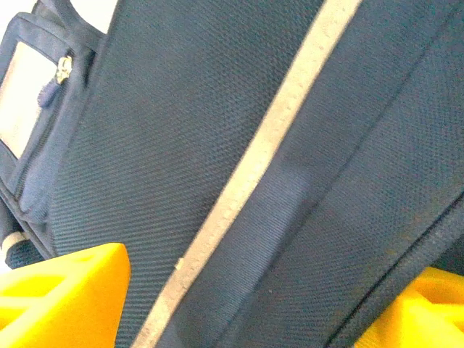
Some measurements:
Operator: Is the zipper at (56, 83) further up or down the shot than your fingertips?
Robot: Up
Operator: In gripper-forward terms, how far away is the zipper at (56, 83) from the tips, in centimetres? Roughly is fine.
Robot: 12 cm
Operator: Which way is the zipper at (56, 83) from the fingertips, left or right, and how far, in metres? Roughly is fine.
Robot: Left by 0.12 m
